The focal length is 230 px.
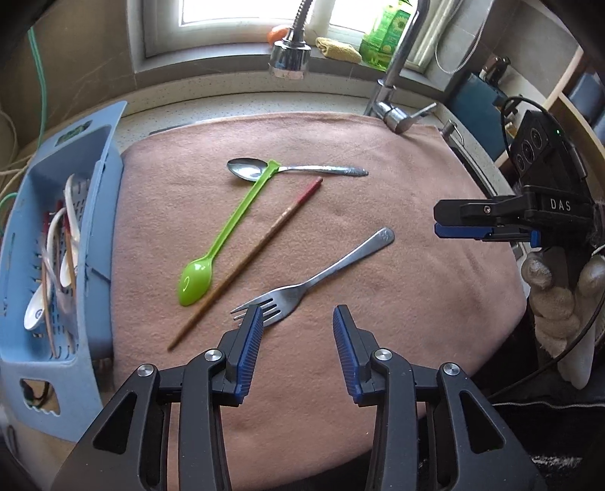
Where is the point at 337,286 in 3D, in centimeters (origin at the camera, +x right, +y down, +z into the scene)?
(3.4, 3.1, 20.1)

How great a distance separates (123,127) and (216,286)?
1.275ft

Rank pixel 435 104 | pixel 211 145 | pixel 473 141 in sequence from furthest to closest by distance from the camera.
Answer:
pixel 473 141 → pixel 435 104 → pixel 211 145

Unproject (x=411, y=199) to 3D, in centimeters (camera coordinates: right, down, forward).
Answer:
(14.2, -6.5, 26.4)

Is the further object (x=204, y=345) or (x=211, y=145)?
(x=211, y=145)

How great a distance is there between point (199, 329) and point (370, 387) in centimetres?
14.0

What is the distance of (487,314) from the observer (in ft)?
0.707

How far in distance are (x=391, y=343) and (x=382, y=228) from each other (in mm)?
118

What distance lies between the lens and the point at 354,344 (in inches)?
3.39

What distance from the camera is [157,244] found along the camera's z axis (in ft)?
0.605

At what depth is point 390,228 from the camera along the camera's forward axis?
9.37 inches

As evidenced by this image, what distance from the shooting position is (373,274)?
21.2cm

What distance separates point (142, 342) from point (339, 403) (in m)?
0.166

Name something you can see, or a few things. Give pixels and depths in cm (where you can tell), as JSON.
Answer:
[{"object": "chopstick", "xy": [249, 256], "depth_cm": 19.4}, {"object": "metal fork", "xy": [313, 279], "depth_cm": 19.8}, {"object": "pink towel", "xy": [415, 301], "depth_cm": 20.6}, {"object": "green soap bottle", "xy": [385, 36]}]

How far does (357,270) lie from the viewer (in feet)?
0.691

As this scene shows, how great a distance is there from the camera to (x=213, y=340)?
161 mm

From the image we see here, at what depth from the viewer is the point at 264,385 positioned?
154mm

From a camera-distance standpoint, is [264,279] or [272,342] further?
[264,279]
